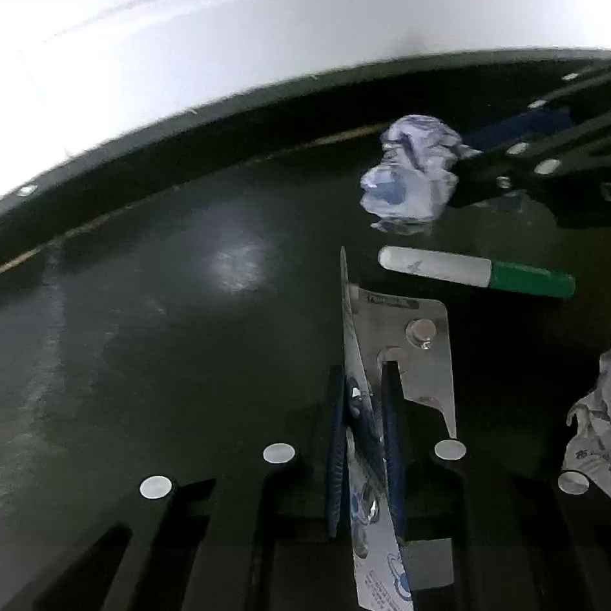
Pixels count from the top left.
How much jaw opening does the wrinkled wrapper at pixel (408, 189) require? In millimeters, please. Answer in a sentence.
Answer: The real width of the wrinkled wrapper at pixel (408, 189) is roughly 29 mm.
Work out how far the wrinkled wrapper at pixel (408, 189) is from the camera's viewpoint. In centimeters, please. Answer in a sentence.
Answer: The camera sees the wrinkled wrapper at pixel (408, 189) at a depth of 13.9 cm.
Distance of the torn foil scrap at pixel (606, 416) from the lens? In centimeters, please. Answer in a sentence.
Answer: The depth of the torn foil scrap at pixel (606, 416) is 13.4 cm.
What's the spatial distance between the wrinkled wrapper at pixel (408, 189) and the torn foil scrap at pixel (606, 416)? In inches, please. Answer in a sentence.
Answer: As the crow flies, the wrinkled wrapper at pixel (408, 189) to the torn foil scrap at pixel (606, 416) is 4.8 in.
